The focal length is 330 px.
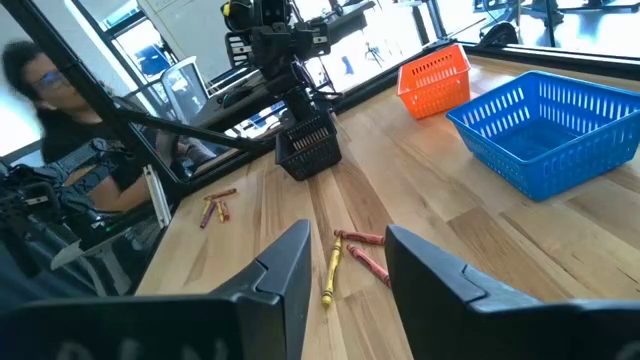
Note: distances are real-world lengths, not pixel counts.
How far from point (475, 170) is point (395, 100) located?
12.87 inches

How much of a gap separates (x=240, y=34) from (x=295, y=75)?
136 millimetres

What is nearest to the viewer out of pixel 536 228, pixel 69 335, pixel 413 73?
pixel 69 335

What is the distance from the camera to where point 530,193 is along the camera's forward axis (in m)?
0.294

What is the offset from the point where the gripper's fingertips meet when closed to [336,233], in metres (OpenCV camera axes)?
(0.001, 0.044, 0.277)

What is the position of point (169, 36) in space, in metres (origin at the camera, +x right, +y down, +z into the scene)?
(-1.273, -1.164, 2.600)

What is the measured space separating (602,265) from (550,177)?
0.078 m

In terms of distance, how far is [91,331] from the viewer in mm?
35

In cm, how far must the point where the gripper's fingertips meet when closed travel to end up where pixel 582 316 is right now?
7.4

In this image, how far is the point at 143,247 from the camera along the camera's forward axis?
64.2 centimetres

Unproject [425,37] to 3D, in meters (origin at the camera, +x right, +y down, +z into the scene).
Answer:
(0.801, -1.162, 2.623)

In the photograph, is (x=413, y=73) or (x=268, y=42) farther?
(x=413, y=73)

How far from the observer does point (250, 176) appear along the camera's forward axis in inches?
27.14

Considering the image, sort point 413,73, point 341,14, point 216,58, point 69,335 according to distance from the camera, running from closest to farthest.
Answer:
point 69,335
point 413,73
point 341,14
point 216,58

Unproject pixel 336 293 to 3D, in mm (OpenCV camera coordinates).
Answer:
(9, 111, 318)

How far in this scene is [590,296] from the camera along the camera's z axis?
0.213 m

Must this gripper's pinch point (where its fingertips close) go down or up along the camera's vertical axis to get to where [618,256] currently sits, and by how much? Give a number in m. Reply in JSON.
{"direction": "down", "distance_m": 0.035}

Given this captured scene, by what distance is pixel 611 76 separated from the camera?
39.3 centimetres

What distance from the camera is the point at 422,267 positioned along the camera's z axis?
7.7 cm

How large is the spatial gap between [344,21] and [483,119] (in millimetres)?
797

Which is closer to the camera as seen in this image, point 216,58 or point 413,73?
point 413,73

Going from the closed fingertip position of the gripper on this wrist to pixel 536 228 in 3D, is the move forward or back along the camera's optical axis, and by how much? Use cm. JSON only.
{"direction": "forward", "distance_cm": 16.5}

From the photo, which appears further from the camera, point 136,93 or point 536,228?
point 136,93

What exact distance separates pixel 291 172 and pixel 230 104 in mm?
709

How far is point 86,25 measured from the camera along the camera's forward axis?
112.38 inches

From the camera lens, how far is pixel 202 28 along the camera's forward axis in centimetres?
262.5

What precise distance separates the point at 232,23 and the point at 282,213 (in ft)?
1.142
